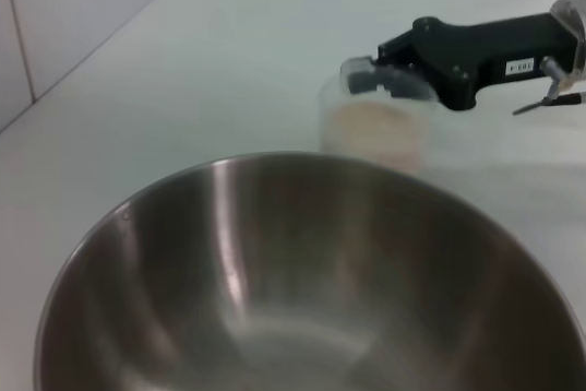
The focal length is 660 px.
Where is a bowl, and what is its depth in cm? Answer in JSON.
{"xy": [312, 305], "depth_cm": 38.7}
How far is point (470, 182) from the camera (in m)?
0.48
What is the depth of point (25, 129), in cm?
53.4
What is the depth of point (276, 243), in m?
0.39
